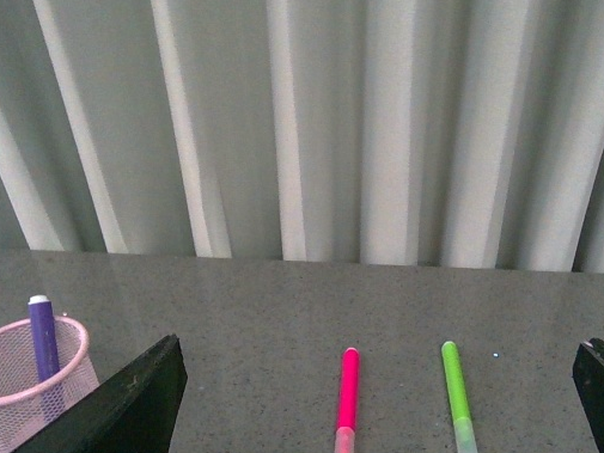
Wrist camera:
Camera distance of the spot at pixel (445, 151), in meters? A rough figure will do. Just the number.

0.59

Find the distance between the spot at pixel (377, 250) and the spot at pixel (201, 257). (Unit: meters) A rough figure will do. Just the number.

0.24

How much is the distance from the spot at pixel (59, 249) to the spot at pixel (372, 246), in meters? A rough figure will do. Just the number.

0.46

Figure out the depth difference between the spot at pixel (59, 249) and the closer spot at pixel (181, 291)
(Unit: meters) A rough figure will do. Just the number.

0.12

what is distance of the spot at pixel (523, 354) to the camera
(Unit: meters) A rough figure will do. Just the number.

0.47

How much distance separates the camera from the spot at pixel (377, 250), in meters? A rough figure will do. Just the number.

0.65

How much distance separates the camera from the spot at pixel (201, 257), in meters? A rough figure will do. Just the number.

0.67

